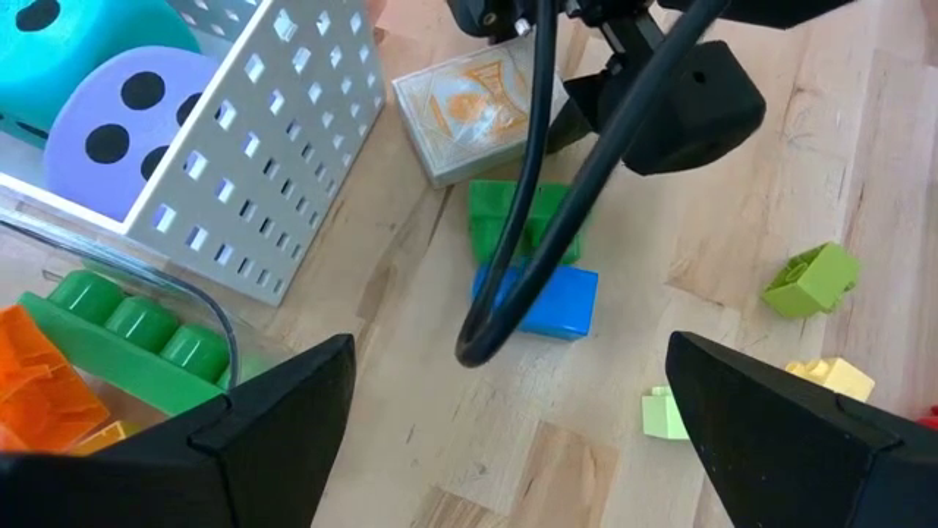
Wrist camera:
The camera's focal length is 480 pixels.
After a vertical flip (top swapped with bottom), which half of the image would the green brick at (818, 276) be in, left or right?

Right.

If the image were rotated by 180 degrees, would the blue plastic brick at (559, 317) lie to the left or right of the yellow brick at (831, 373)?

Right.

